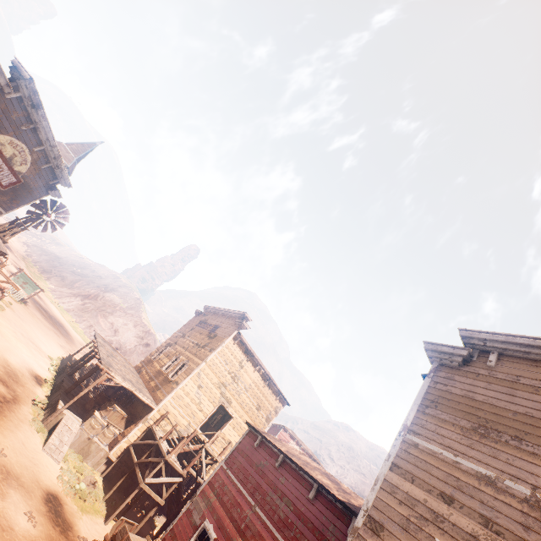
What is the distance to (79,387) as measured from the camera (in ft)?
66.6

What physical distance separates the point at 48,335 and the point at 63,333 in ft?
29.1

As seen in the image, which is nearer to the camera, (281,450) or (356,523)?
(356,523)

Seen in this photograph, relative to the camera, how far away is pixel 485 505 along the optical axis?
544cm

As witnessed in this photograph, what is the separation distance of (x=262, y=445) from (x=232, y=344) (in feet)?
26.9

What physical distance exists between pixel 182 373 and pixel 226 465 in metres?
7.73

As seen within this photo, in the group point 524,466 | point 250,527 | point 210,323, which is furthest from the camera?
point 210,323

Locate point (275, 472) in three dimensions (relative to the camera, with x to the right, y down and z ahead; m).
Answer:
(0.23, 8.61, 11.50)

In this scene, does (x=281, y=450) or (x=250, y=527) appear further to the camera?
(x=281, y=450)

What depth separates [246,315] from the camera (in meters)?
21.6

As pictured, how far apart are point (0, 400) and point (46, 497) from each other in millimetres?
5278

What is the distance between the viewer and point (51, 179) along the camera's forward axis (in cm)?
1647

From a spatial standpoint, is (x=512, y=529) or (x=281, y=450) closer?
(x=512, y=529)

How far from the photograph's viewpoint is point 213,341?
20969 millimetres

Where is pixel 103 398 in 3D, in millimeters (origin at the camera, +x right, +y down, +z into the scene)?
(-11408, 8751, 18484)

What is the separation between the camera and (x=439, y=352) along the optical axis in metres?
8.66

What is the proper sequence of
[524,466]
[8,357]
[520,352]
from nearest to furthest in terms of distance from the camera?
[524,466], [520,352], [8,357]

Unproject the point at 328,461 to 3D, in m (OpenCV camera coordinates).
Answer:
(15.69, 51.66, 73.31)

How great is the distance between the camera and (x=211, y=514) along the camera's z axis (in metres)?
11.4

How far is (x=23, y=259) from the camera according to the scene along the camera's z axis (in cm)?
5906

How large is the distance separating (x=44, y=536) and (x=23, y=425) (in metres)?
5.69

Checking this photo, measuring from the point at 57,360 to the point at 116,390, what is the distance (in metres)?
6.66

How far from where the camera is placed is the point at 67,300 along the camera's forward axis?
5406 centimetres
